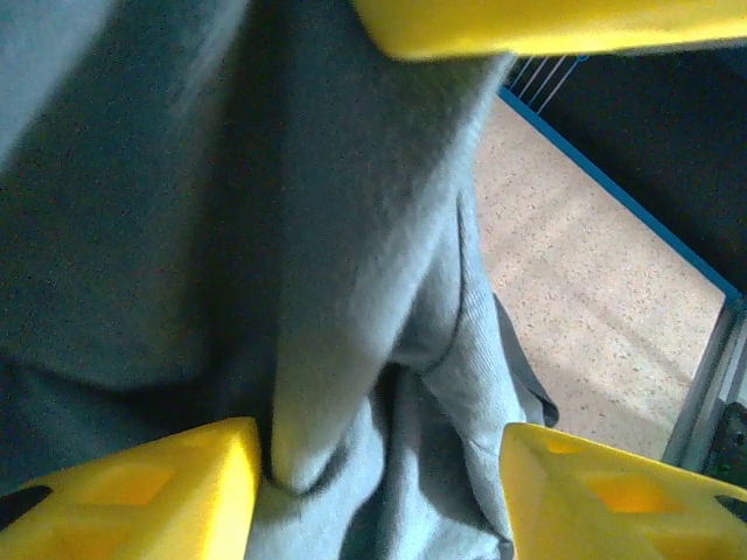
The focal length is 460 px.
In the plane at right angles to the fingers, the tool must move to align with the grey fabric located at (231, 107) by 2 centimetres left and 6 centimetres up.
